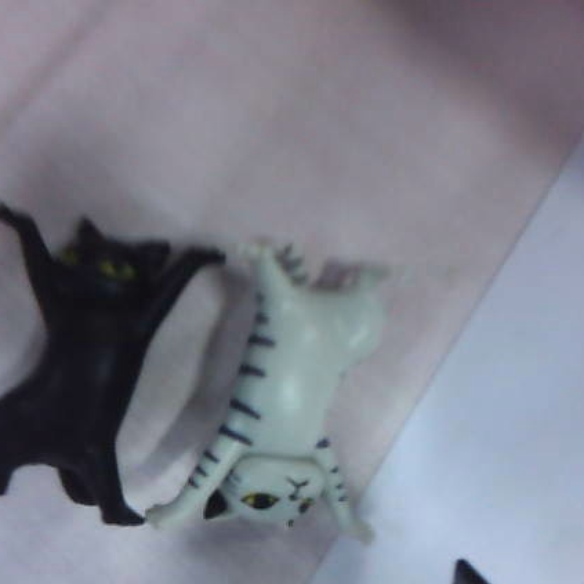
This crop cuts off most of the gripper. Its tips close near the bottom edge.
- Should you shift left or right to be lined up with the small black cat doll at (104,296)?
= left
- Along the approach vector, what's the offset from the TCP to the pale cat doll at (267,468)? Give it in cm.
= 2.1
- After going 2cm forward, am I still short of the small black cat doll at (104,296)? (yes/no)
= Yes
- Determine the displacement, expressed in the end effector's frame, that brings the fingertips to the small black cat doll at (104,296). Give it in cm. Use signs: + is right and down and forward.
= (-2.4, -2.6, 4.0)
